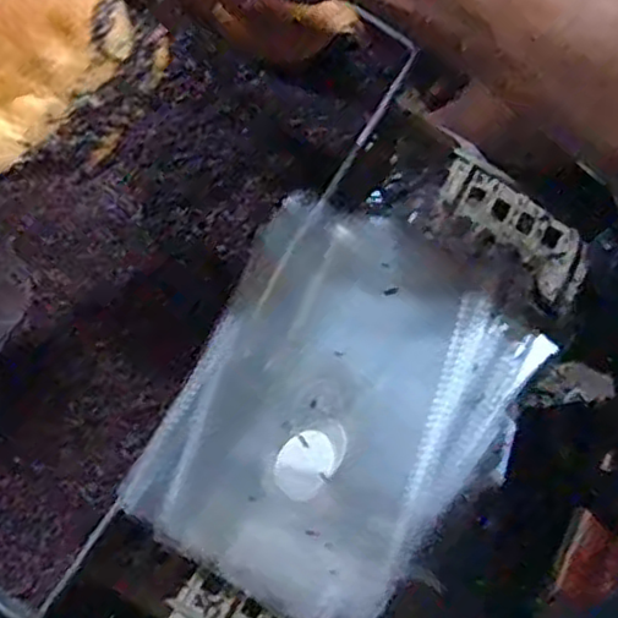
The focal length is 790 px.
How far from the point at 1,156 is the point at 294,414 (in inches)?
8.94

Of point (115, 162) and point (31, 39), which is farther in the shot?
point (115, 162)

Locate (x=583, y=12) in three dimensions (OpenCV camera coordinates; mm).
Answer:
(108, -116, 313)

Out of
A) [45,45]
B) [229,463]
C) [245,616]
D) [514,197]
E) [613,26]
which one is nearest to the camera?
[613,26]

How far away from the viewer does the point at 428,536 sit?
50.2cm

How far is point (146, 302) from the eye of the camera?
522mm

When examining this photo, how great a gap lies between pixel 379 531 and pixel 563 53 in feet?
0.989

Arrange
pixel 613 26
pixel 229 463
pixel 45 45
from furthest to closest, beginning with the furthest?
pixel 229 463 → pixel 45 45 → pixel 613 26

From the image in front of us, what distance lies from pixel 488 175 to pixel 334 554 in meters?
0.296

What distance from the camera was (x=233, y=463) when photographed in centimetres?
48.4

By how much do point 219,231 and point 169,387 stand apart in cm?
11.0

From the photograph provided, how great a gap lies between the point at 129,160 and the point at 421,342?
22.4 cm

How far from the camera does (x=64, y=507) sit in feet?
1.676

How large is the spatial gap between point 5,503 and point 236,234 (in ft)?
0.746

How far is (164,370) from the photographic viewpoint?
52.9cm

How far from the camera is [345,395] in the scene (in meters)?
0.499

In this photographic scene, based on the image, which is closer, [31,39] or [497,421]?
[31,39]

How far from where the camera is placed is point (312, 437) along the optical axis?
0.493 m

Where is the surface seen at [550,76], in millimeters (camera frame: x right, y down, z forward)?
(99, -96, 328)

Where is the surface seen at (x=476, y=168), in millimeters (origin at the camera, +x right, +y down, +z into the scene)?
(125, -105, 595)

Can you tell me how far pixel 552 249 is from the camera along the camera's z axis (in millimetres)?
585

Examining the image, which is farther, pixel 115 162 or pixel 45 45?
pixel 115 162

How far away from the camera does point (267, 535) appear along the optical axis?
0.483m
